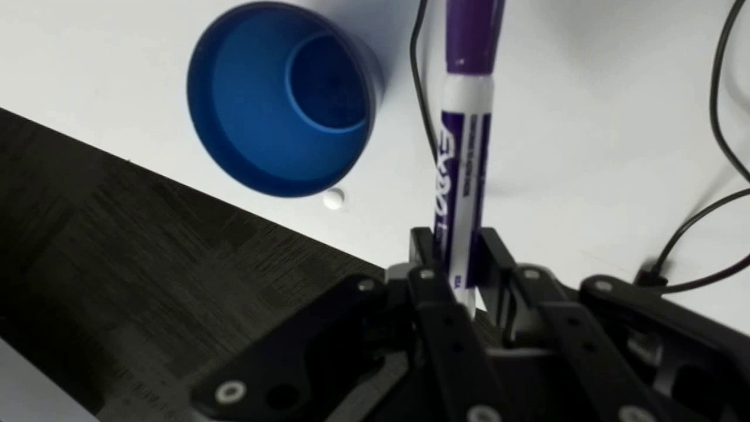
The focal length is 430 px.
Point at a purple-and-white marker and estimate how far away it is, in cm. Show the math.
Location: (462, 236)
Opposite edges: (437, 153), (486, 158)
Size in the image = √((486 - 437)² + (158 - 153)²) = 49 px
Actual size ≈ 1.6 cm
Depth = focal length × actual size / size in the image = 430 × 1.6 / 49 = 14.0 cm
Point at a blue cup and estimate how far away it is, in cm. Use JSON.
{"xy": [285, 80], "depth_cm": 23.0}
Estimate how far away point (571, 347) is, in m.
0.089
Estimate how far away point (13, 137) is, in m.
1.053
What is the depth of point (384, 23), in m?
0.229
